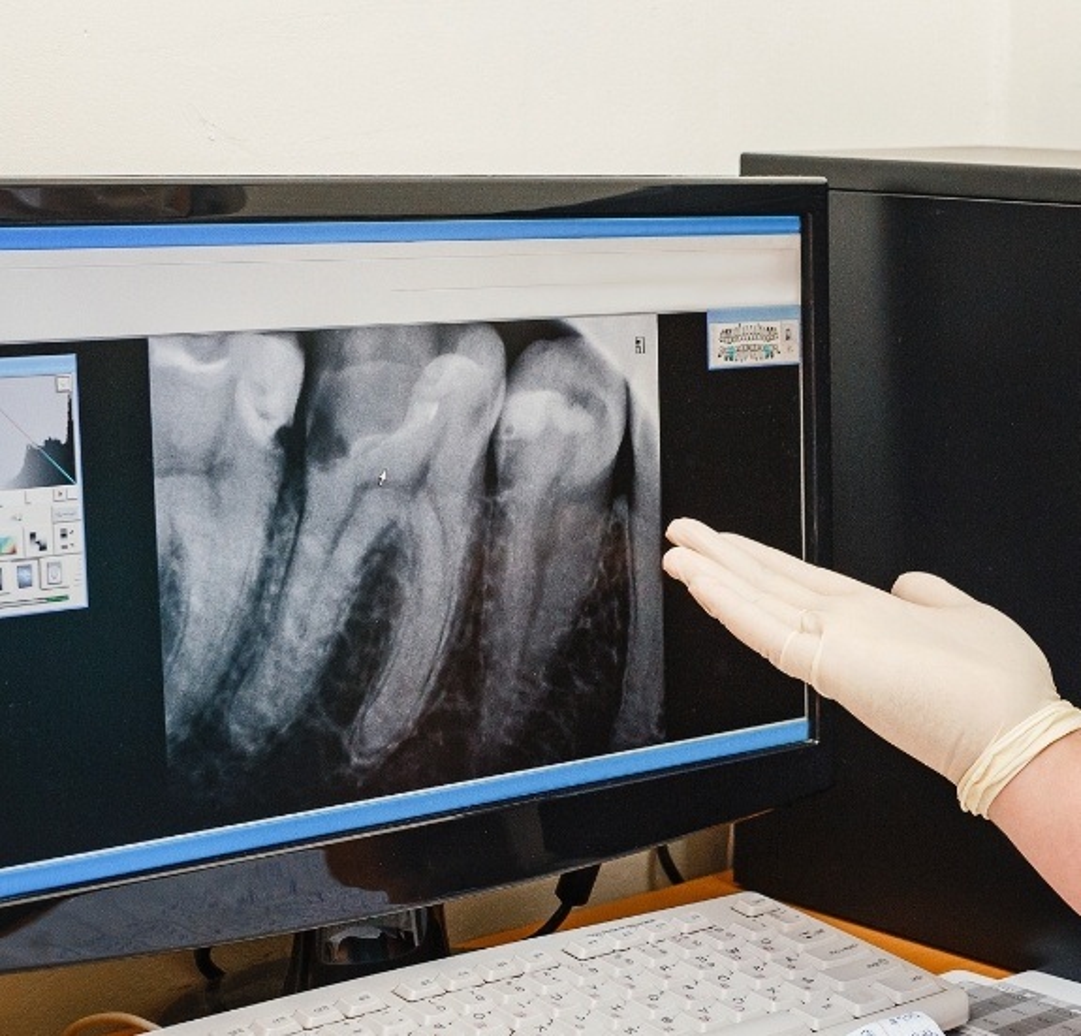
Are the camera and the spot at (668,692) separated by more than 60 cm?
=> Yes
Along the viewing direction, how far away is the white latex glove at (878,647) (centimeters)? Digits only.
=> 99.4
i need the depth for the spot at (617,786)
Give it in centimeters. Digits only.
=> 109.0
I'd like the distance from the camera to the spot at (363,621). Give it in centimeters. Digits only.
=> 102.7
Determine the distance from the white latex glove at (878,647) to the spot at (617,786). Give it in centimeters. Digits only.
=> 15.1
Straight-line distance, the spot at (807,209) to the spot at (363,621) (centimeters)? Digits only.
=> 27.4
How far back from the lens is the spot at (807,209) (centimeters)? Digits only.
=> 112.3
